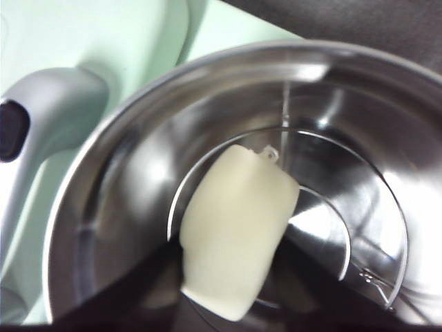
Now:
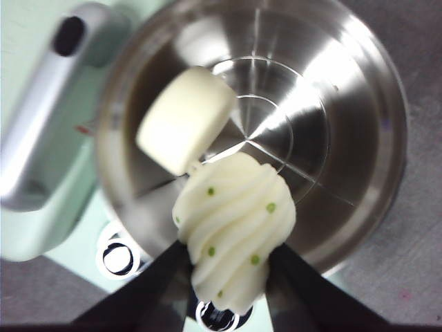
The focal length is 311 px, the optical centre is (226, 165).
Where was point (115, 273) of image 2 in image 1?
out of view
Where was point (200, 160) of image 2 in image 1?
hidden
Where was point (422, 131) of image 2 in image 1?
out of view
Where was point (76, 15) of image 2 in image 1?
[14, 99]
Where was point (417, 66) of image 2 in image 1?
out of view
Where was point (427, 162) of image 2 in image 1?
out of view
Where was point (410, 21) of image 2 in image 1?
out of view
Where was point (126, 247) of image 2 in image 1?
out of view
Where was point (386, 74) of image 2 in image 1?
out of view
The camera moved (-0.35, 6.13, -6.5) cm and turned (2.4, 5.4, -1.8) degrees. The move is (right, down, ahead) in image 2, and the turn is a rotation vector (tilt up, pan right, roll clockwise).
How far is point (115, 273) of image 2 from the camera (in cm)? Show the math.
Same point in image 1: out of view, so can't triangulate
Depth ≈ 23.6 cm
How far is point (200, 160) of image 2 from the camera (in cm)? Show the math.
Same point in image 1: hidden, so can't triangulate
Depth ≈ 20.4 cm
